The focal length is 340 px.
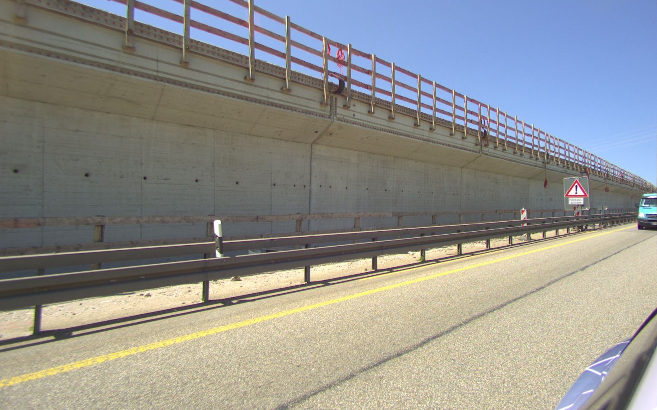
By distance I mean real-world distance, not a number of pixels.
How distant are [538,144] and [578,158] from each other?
924 cm

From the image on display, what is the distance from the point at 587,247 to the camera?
461 inches

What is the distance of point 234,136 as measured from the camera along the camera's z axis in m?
9.44

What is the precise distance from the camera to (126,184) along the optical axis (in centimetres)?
770

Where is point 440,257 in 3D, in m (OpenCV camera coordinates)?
(3.30, 1.53, 9.62)

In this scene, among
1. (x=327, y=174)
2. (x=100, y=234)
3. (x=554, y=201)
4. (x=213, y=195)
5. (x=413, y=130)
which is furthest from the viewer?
(x=554, y=201)

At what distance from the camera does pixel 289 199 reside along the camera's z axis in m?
10.6

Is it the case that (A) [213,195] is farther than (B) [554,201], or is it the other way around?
(B) [554,201]

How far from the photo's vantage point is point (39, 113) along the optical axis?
6.73m

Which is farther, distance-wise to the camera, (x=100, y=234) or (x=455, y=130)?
(x=455, y=130)

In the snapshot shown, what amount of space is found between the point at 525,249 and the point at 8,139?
13821mm

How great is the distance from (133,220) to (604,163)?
140 feet

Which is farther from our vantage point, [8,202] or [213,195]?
[213,195]

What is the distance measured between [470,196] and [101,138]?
16.7m

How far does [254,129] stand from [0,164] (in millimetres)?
5368

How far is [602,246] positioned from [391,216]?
7303 millimetres

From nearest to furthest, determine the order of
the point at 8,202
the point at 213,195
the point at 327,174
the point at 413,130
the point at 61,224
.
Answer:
the point at 61,224, the point at 8,202, the point at 213,195, the point at 327,174, the point at 413,130

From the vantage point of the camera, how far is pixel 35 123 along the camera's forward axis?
21.9 feet

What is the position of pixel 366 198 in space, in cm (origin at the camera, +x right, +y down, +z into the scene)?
(162, -10, 1286)

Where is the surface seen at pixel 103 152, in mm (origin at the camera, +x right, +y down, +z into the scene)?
(-4817, -1021, 7430)

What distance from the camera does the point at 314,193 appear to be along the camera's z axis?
1121 cm

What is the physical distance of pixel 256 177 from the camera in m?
9.87

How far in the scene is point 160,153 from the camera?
26.9 ft
